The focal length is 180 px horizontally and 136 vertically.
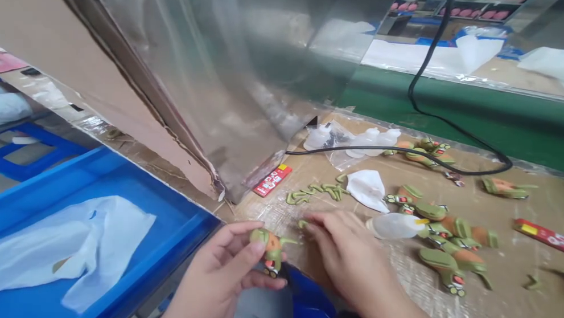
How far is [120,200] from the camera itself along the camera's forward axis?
47.6cm

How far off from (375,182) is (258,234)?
9.64 inches

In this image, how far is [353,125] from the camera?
450 millimetres

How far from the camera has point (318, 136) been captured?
33.8 centimetres

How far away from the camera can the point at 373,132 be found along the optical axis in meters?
0.329

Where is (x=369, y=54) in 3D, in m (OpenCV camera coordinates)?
(0.376, -0.597, 0.742)

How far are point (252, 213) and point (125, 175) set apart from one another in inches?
20.94

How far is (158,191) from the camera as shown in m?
0.497

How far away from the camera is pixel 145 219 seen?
16.80 inches

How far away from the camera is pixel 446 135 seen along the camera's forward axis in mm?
467

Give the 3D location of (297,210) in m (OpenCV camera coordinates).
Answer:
(0.022, 0.108, 0.314)

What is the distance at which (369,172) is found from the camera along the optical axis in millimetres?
366

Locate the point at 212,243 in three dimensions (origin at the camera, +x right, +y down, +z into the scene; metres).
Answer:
(-0.077, 0.119, 0.205)

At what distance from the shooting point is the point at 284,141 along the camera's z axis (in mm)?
304
